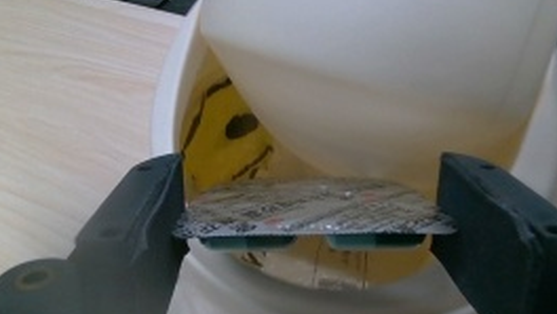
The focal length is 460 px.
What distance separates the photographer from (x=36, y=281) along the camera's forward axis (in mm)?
65

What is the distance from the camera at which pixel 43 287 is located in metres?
0.062

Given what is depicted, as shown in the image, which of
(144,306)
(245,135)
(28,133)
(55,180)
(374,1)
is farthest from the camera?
(28,133)

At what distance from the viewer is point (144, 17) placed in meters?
0.457

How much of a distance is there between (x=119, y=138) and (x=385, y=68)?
11.25 inches

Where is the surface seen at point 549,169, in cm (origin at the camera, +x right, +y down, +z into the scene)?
(6.7, 0.3, 11.3)

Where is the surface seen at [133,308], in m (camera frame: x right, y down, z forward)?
(-0.022, 0.023, 0.069)

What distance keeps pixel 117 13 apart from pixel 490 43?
1.433 ft

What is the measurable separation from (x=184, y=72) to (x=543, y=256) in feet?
0.373

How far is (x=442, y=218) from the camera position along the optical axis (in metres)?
0.093

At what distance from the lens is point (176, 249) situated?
0.090 meters

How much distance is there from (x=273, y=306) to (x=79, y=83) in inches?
13.67

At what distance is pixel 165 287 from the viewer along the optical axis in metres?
0.084

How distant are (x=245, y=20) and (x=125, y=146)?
0.833 ft

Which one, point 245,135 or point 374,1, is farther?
point 245,135

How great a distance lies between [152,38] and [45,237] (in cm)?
21.6

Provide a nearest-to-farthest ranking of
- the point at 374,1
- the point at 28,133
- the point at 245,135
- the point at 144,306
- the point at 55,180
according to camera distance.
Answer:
the point at 144,306
the point at 374,1
the point at 245,135
the point at 55,180
the point at 28,133

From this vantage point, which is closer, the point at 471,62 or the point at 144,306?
the point at 144,306

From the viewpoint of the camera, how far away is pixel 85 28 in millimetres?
451

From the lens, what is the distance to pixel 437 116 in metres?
0.104

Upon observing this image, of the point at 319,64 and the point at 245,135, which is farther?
the point at 245,135

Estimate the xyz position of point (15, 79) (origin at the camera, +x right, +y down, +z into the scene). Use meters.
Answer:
(-0.237, -0.071, 0.409)

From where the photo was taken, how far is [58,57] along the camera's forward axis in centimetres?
42.4
